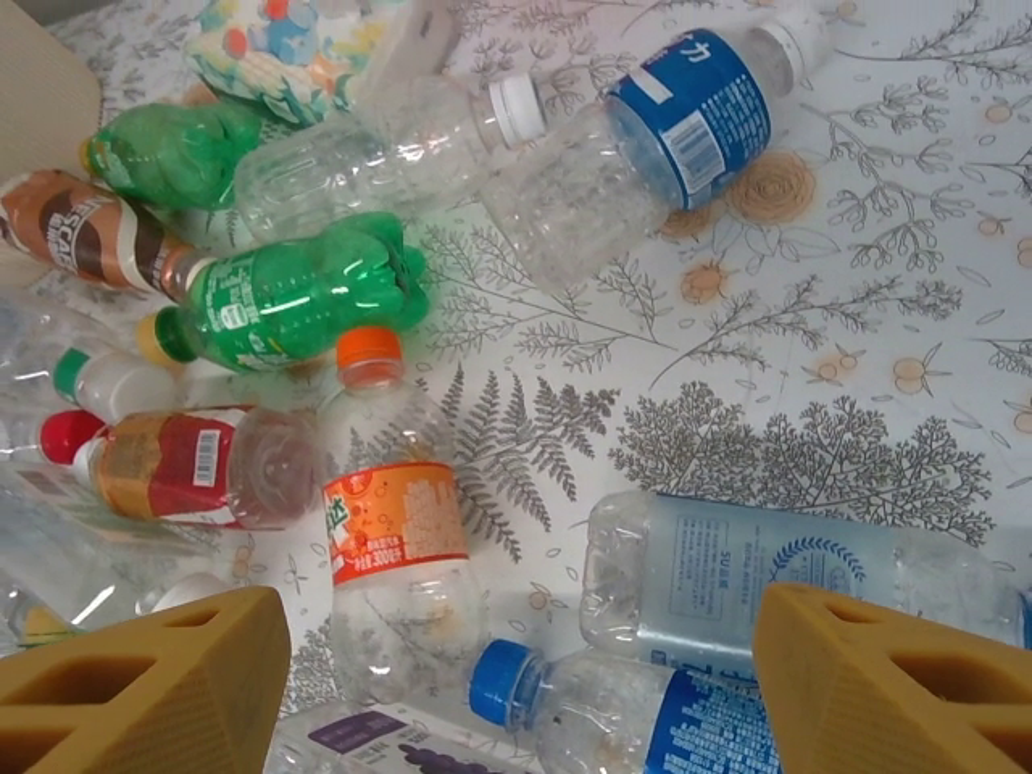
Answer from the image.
Prompt: Suppose the green bottle at (263, 310) and the blue-labelled bottle at (650, 152) swapped positions. From the camera's view, which side of the green bottle at (263, 310) would the blue-labelled bottle at (650, 152) sit on, left or right?
Response: Left.

Prompt: To carry the orange-label bottle at (392, 515) over to the blue-labelled bottle at (650, 152), should the arm head toward the left side of the frame?
Response: No.

Prompt: Rotate the picture 90 degrees clockwise: which edge, top or bottom, is the green bottle at (263, 310) now closer to?
Response: Top.

